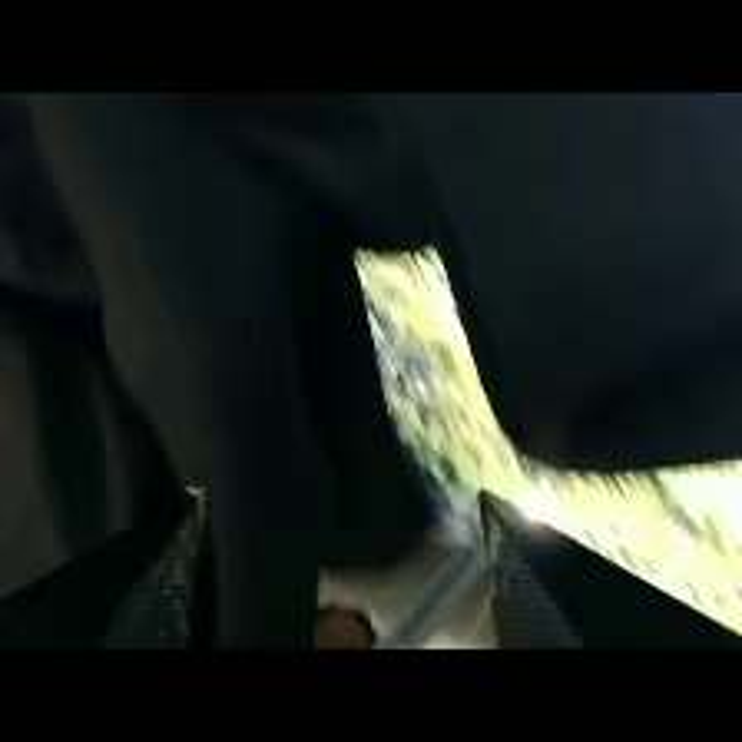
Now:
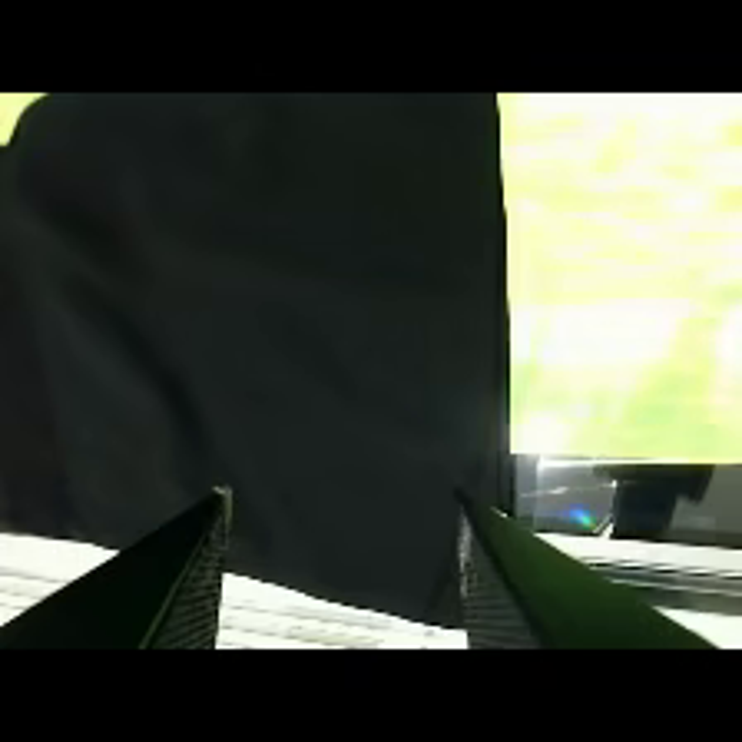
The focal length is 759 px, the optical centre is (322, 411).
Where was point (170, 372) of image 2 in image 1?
out of view
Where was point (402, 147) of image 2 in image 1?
out of view
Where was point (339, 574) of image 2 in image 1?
out of view
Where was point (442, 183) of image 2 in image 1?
out of view
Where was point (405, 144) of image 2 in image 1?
out of view
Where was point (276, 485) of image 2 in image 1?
out of view
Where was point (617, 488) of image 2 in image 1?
out of view
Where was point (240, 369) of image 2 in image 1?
out of view
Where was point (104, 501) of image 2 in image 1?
out of view
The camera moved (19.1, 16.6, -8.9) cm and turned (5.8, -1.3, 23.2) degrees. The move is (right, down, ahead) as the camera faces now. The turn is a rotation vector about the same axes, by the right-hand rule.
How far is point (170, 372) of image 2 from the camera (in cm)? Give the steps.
Match in image 1: out of view, so can't triangulate
Depth by eye ≈ 33.4 cm
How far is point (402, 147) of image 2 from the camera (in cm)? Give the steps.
Match in image 1: out of view, so can't triangulate
Depth by eye ≈ 25.3 cm
